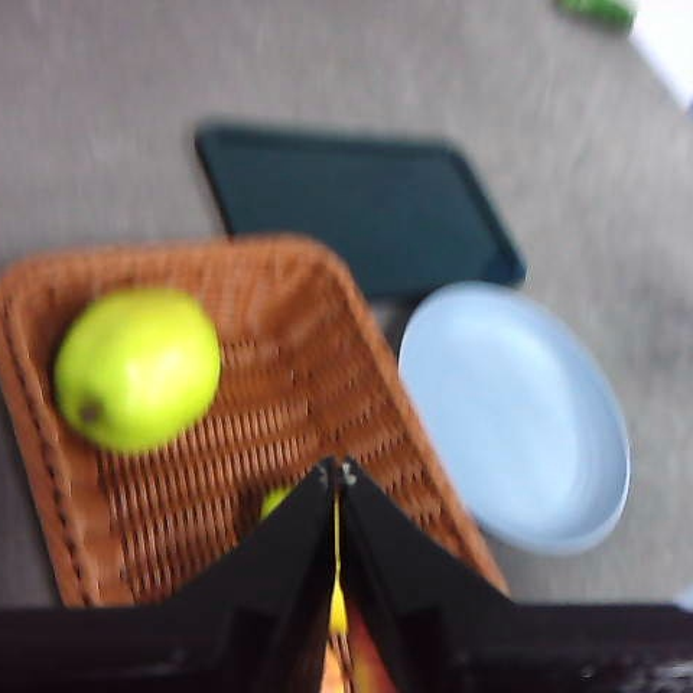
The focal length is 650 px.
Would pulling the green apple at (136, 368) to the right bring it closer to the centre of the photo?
yes
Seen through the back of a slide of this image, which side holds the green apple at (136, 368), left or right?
right
